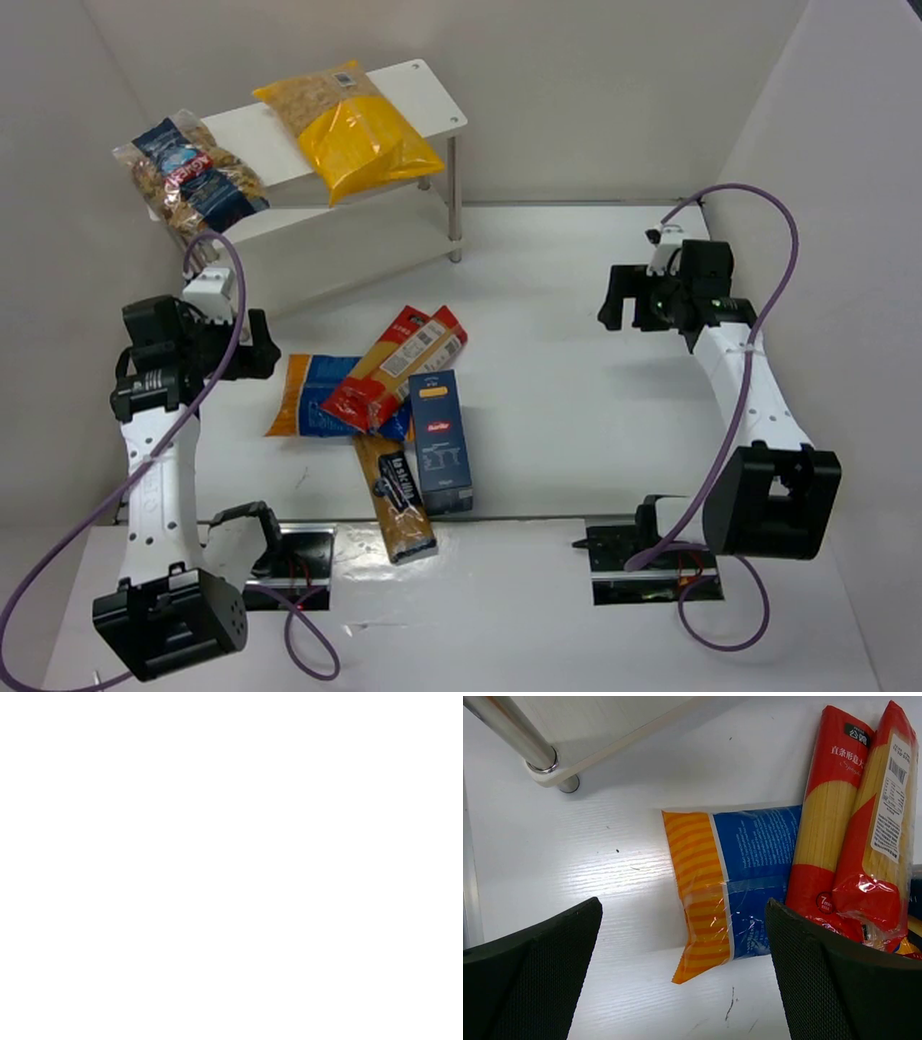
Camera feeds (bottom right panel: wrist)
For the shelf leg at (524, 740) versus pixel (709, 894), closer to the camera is the shelf leg at (524, 740).
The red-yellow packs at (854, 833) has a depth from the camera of 27.1 cm.
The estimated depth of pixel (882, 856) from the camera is 25.7 cm.
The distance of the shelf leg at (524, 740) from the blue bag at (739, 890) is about 21.4 cm.
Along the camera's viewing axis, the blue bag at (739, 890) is 27.1 cm out.
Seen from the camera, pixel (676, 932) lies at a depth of 33.2 cm.
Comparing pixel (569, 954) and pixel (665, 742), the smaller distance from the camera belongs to pixel (569, 954).
